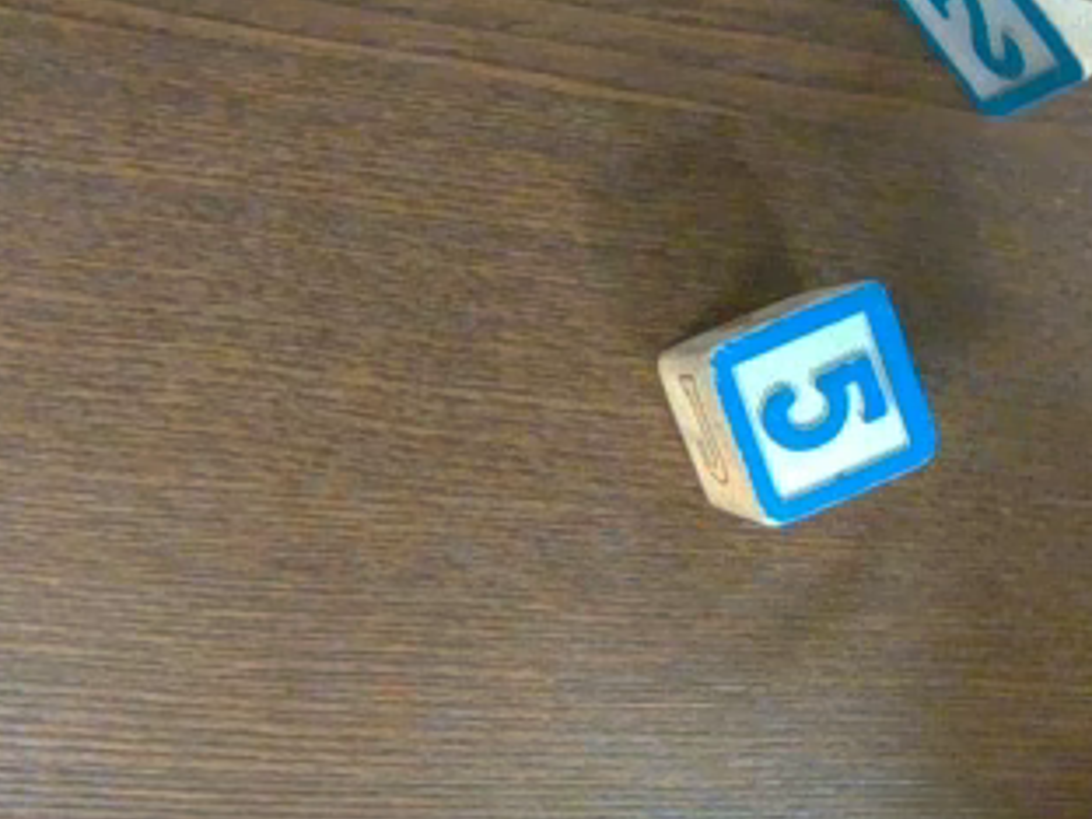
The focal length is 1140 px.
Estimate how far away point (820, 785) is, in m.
0.217
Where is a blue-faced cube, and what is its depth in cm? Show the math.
Position in the image: (796, 397)
Edge pixels: (763, 309), (839, 501)
Apparent size = √((839 - 763)² + (501 - 309)²) = 206 px
Physical size ≈ 3.2 cm
Depth = focal length · physical size / apparent size = 1140 · 3.2 / 206 = 17.7 cm
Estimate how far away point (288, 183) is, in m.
0.193
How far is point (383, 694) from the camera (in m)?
0.207
